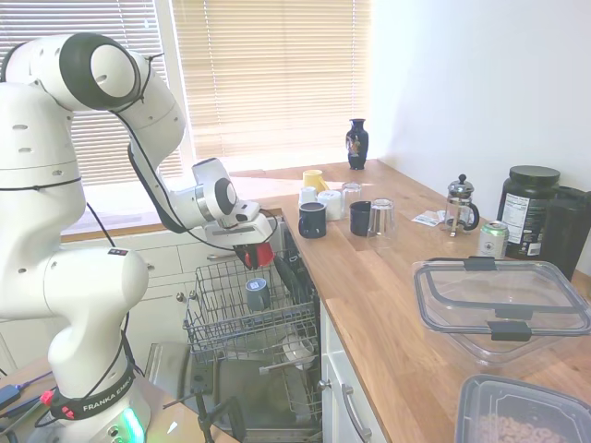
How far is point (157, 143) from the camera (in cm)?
68.2
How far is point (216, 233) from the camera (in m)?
1.028
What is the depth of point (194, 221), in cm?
85.3
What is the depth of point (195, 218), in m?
0.848
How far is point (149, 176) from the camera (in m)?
0.757
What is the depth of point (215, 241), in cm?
104.5
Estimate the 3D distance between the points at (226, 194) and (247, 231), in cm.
16.6
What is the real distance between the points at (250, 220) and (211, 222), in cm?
13.6
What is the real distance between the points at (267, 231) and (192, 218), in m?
0.218
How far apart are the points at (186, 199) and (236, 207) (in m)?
0.158
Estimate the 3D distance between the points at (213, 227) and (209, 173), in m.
0.195
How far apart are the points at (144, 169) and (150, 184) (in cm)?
4.3
